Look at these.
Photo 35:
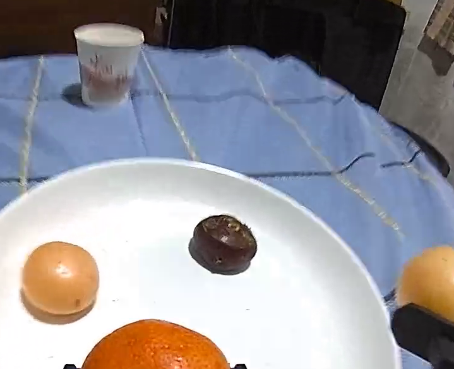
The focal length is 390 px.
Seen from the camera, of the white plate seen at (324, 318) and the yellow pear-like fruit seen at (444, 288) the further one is the white plate.
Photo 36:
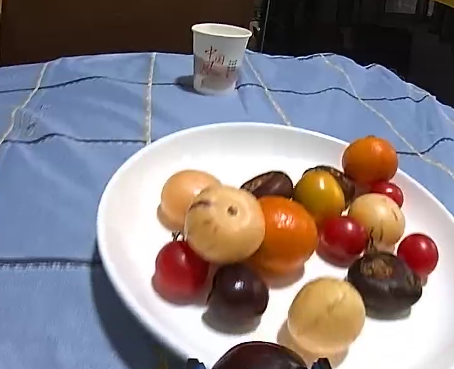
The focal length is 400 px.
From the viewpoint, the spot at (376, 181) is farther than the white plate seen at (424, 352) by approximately 10.9cm.
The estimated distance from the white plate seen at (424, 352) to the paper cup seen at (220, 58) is 38.8cm.
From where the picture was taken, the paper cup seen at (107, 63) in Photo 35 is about 38.2cm away.
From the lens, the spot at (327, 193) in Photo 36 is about 26.6cm away.
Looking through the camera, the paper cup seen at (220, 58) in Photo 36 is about 46.7cm away.
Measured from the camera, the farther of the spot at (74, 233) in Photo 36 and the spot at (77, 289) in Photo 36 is the spot at (74, 233) in Photo 36.
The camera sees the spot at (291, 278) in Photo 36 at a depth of 23.8cm.
